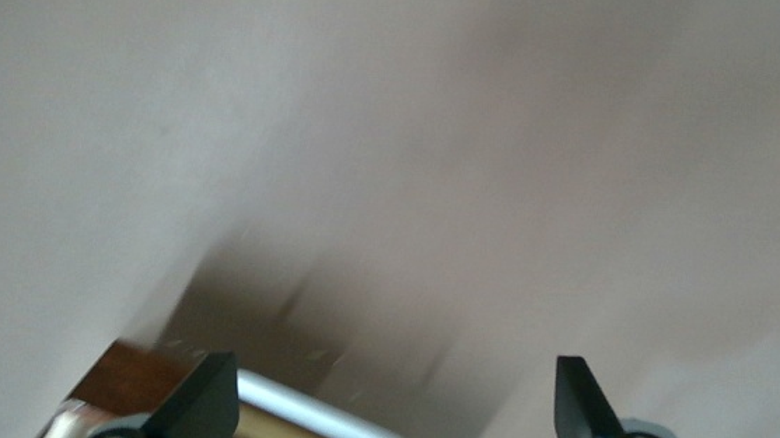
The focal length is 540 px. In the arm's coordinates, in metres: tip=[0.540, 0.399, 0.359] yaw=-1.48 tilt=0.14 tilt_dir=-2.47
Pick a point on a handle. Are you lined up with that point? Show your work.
Handle: at (329, 427)
Spot straight below the gripper: (392, 146)
Error right in the picture ≈ -0.055 m
Error up in the picture ≈ -0.196 m
Picture right, in the arm's axes = (cos(yaw), sin(yaw)) = (cos(-1.48), sin(-1.48)) = (0.091, -0.996)
Picture up, in the arm's axes = (-sin(yaw), cos(yaw)) = (0.996, 0.091)
Move = error right × picture right + error up × picture up = -0.055 × (0.091, -0.996) + (-0.196) × (0.996, 0.091) = (-0.200, 0.037) m
New position = tip + move = (0.540, 0.399) + (-0.200, 0.037) = (0.340, 0.436) m
Length of the move = √((-0.200)² + 0.037²) = 0.203 m
Lined up (within 0.02 m)? 0.203 ≥ 0.02, so no
